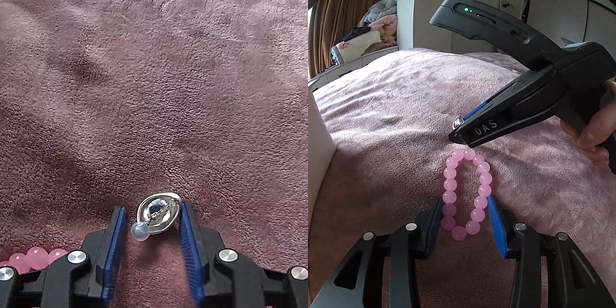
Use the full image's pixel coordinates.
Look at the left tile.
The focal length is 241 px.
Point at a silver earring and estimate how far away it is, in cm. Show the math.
Pixel: (156, 217)
Edges: (150, 236), (165, 192)
Size in the image = sqrt((165 - 150)**2 + (236 - 192)**2) = 46 px
Actual size ~ 2.2 cm
Depth = focal length * actual size / size in the image = 241 * 2.2 / 46 = 11.5 cm
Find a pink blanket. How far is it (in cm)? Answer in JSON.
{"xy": [231, 66], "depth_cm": 13.4}
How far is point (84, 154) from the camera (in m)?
0.12
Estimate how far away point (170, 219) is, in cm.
10.8
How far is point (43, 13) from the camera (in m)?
0.16
